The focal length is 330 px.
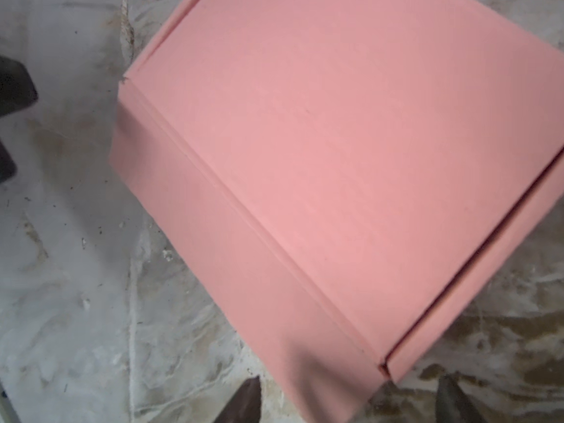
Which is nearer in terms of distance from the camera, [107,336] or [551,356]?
[551,356]

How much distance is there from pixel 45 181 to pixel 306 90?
185mm

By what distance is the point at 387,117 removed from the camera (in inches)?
4.02

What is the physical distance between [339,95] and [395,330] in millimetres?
73

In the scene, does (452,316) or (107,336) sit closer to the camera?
(452,316)

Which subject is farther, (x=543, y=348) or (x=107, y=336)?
(x=107, y=336)

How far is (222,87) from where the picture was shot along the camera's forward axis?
0.13 metres

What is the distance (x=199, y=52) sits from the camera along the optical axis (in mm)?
140

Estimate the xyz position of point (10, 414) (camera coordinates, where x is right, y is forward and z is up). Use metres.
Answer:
(-0.136, 0.203, -0.098)

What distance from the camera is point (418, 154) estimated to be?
0.10m

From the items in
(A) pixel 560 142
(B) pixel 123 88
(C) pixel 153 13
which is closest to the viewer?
(A) pixel 560 142

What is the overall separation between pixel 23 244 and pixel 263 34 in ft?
0.61

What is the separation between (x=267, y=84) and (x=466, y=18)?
0.07m

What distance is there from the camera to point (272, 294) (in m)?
0.11

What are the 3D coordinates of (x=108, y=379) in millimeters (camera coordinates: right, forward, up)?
(-81, 181, -76)

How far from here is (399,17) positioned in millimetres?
107

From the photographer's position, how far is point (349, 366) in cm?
9.5

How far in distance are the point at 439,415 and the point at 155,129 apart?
0.445 feet

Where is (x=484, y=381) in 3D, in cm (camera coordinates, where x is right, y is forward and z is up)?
(7.5, 11.0, -5.9)

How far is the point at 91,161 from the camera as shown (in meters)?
0.22

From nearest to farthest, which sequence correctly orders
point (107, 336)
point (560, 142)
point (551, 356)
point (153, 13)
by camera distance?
point (560, 142), point (551, 356), point (107, 336), point (153, 13)

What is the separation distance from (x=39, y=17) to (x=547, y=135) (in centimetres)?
31.9

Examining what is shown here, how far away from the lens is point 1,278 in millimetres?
227
